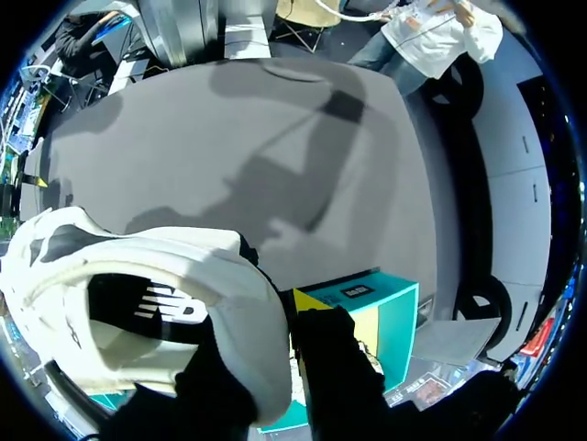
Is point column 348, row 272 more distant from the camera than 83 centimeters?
No

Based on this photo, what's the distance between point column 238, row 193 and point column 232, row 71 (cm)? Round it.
34 centimeters

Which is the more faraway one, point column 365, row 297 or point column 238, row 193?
Point column 238, row 193

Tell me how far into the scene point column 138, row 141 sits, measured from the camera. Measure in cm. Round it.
34 centimeters

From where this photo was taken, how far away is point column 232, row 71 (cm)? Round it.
39 centimeters

